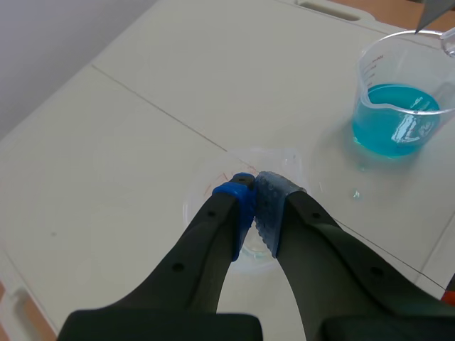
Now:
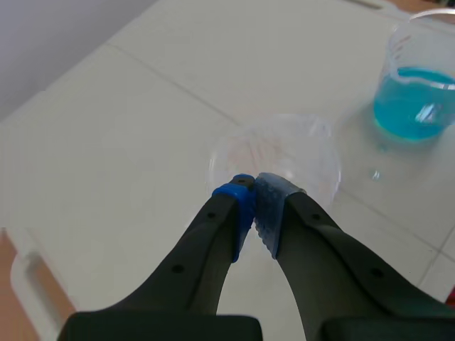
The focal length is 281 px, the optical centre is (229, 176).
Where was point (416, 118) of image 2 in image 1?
[393, 139]
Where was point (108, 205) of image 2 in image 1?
[94, 236]
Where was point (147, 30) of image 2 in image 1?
[127, 51]
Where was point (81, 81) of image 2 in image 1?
[64, 107]
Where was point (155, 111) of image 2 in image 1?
[137, 136]
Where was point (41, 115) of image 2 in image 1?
[26, 144]
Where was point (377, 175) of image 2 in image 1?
[357, 195]
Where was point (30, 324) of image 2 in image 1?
out of view
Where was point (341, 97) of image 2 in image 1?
[321, 115]
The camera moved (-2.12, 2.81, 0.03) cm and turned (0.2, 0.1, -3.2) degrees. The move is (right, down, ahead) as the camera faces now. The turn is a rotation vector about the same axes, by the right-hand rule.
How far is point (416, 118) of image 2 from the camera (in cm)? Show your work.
Match in image 1: (393, 139)
Lens distortion: small
Without the rotation = (393, 139) rotated by (-0.2, -0.1, 3.2) degrees = (394, 149)
Shift in y = 149 - 118 = 31 px
Pixels from centre = 149 - 176 = -27 px
Depth = (focal length · move down - pixels from centre · move ahead) / shift = (281 · 2.81 - (-27) · 0.03) / 31 = (789.61 - (-0.81)) / 31 = 790.42 / 31 = 25.5 cm
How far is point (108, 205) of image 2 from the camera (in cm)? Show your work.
Match in image 1: (94, 236)
Lens distortion: small
Without the rotation = (94, 236) rotated by (-0.2, -0.1, 3.2) degrees = (90, 229)
Shift in y = 229 - 205 = 24 px
Pixels from centre = 229 - 176 = 53 px
Depth = (focal length · move down - pixels from centre · move ahead) / shift = (281 · 2.81 - 53 · 0.03) / 24 = (789.61 - 1.59) / 24 = 788.02 / 24 = 32.8 cm
